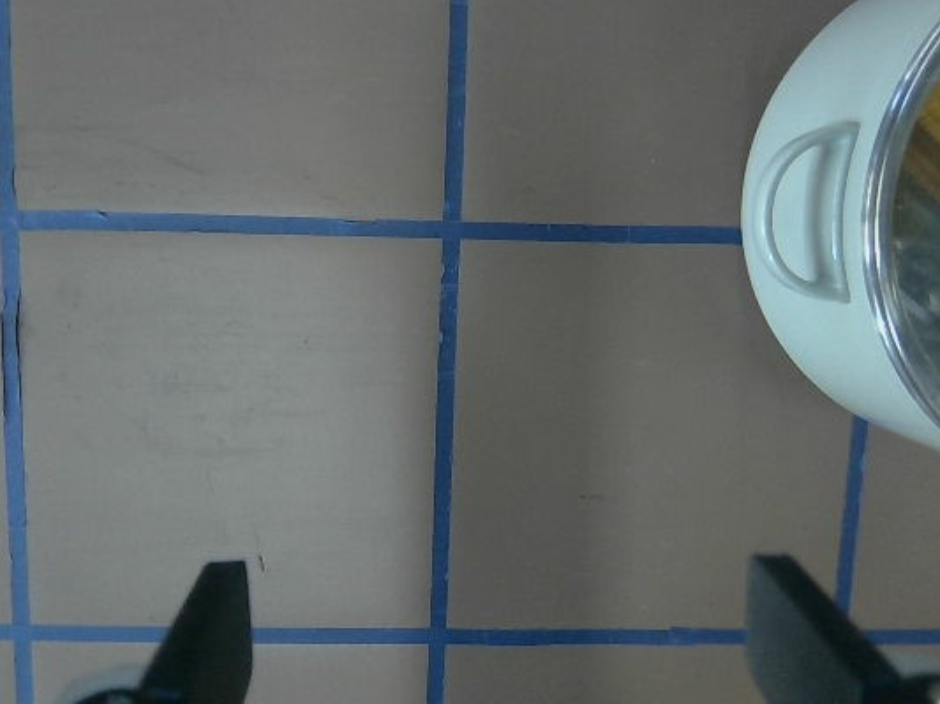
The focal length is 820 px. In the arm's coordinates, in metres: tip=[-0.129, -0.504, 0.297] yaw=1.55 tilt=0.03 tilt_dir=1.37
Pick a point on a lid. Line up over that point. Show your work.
Lid: at (926, 217)
Going straight down, the gripper lands at: (437, 328)
Offset right in the picture ≈ 0.250 m
Offset up in the picture ≈ 0.059 m
Picture right, in the arm's axes = (cos(yaw), sin(yaw)) = (cos(1.55), sin(1.55)) = (0.021, 1.000)
Picture up, in the arm's axes = (-sin(yaw), cos(yaw)) = (-1.000, 0.021)
Move = offset right · picture right + offset up · picture up = 0.250 · (0.021, 1.000) + 0.059 · (-1.000, 0.021) = (-0.054, 0.251) m
Goal = tip + move = (-0.129, -0.504) + (-0.054, 0.251) = (-0.183, -0.253) m
Length of the move = √((-0.054)² + 0.251²) = 0.257 m
Lined up to begin with (within 0.02 m)? 0.257 ≥ 0.02, so no
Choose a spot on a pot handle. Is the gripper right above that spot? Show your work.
Pot handle: at (829, 284)
Going straight down, the gripper lands at: (437, 328)
Offset right in the picture ≈ 0.161 m
Offset up in the picture ≈ 0.035 m
Picture right, in the arm's axes = (cos(yaw), sin(yaw)) = (cos(1.55), sin(1.55)) = (0.021, 1.000)
Picture up, in the arm's axes = (-sin(yaw), cos(yaw)) = (-1.000, 0.021)
Move = offset right · picture right + offset up · picture up = 0.161 · (0.021, 1.000) + 0.035 · (-1.000, 0.021) = (-0.032, 0.162) m
Goal = tip + move = (-0.129, -0.504) + (-0.032, 0.162) = (-0.161, -0.342) m
Length of the move = √((-0.032)² + 0.162²) = 0.165 m
Lined up (within 0.02 m)? 0.165 ≥ 0.02, so no
